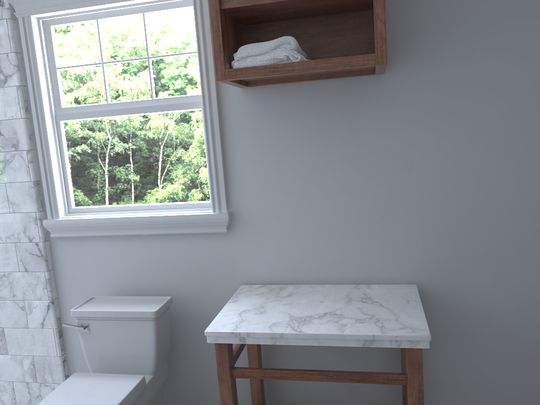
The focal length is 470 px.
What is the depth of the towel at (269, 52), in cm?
191.0
